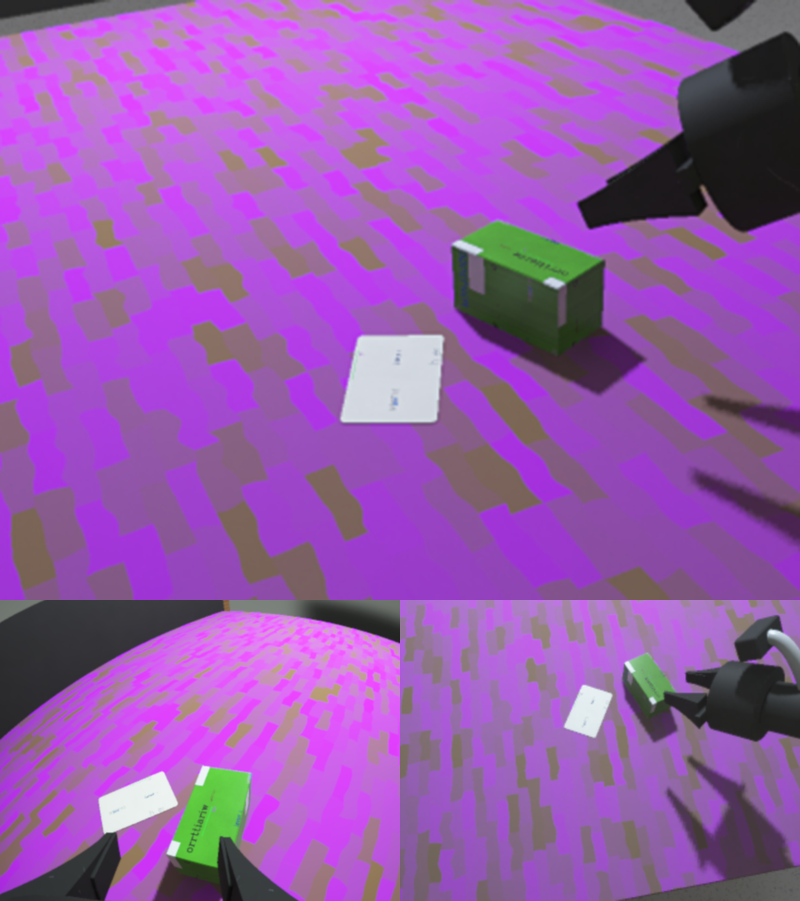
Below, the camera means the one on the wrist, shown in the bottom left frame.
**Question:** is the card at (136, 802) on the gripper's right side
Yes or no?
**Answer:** No

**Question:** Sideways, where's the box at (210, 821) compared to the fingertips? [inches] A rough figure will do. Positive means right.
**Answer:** 1

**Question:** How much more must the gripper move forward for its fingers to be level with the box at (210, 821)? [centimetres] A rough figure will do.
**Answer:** 6

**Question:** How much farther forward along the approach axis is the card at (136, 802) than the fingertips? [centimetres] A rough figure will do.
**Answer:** 14

